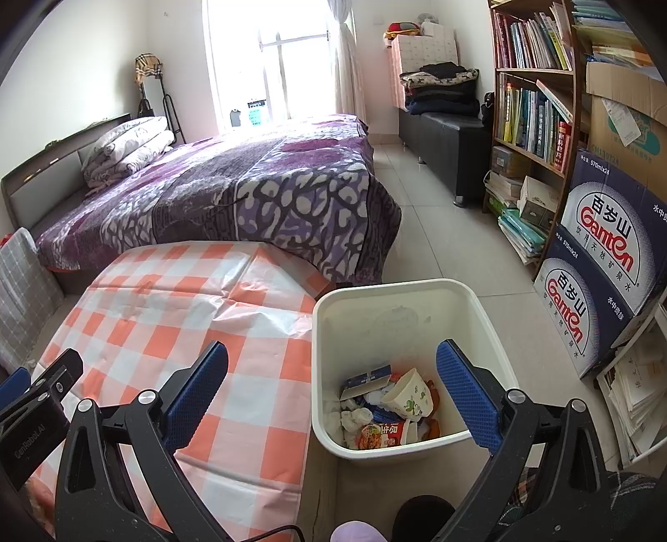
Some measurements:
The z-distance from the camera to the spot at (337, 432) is 0.375 metres.
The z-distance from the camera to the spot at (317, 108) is 2.152 metres.
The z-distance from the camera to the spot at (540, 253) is 0.619 metres.
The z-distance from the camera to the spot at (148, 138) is 1.347 metres.
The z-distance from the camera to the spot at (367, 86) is 1.876 metres.
